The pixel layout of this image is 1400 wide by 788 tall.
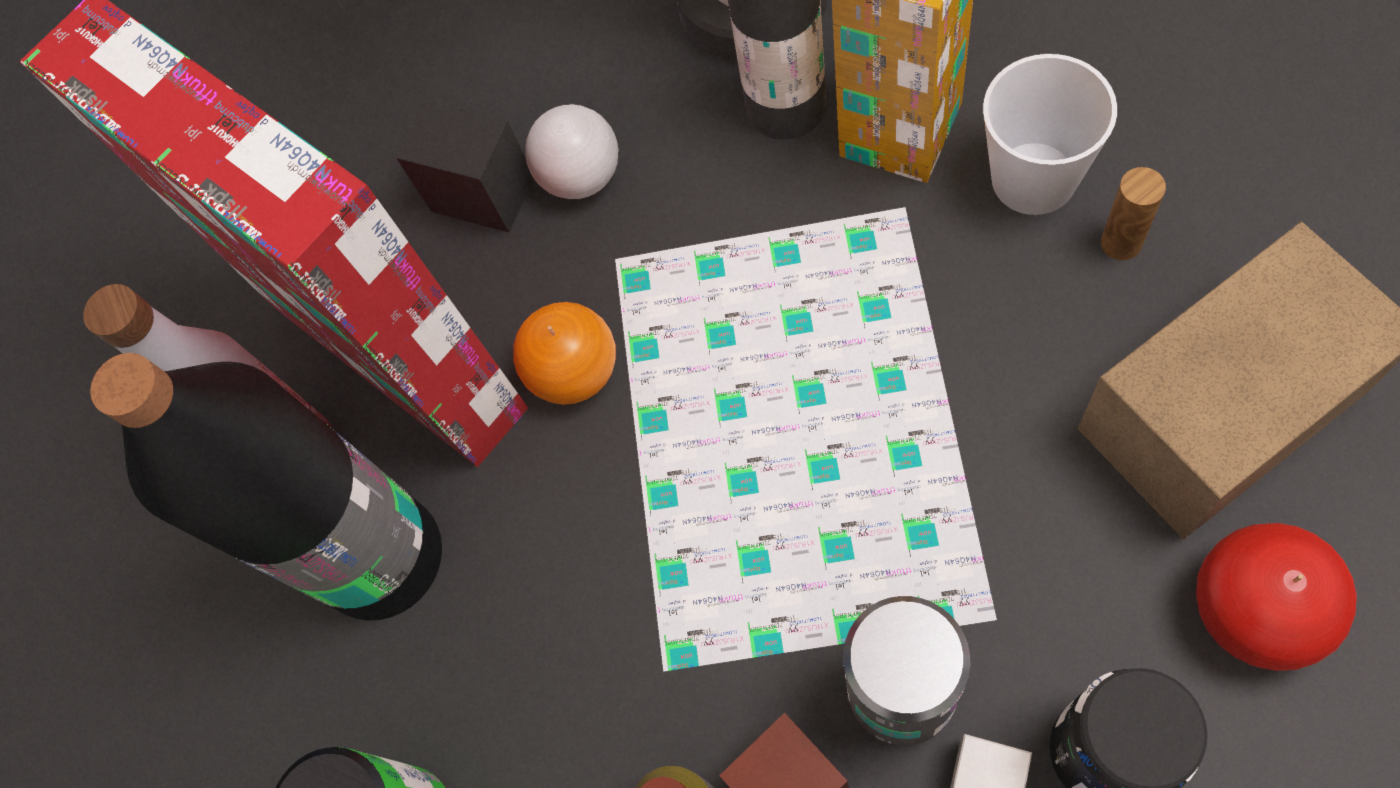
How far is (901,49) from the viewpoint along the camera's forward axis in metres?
0.763

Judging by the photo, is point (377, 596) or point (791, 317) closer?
point (377, 596)

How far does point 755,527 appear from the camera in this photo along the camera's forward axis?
2.676ft

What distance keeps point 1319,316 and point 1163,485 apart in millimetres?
131

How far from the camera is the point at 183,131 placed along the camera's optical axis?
24.30 inches

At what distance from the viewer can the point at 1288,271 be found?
73.7 centimetres

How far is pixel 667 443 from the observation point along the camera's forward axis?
2.772 feet

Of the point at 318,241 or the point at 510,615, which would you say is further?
the point at 510,615

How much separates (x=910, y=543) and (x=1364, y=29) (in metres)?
0.500

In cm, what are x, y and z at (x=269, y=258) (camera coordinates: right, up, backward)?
(-20.9, 6.6, -60.8)

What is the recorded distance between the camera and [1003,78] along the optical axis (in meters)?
0.819

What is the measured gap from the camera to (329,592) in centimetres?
74.9

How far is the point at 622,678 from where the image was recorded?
791 mm

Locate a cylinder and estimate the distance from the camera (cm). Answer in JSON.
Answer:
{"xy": [1132, 213], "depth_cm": 79.4}

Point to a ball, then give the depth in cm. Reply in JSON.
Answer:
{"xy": [571, 151], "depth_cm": 86.8}

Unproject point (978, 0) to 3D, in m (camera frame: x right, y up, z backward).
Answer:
(0.210, 0.297, -0.943)

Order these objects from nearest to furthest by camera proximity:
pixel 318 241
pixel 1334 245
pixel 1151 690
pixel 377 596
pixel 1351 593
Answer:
pixel 318 241, pixel 1151 690, pixel 1351 593, pixel 377 596, pixel 1334 245

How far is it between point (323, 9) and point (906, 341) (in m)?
0.555

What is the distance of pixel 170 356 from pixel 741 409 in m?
0.357
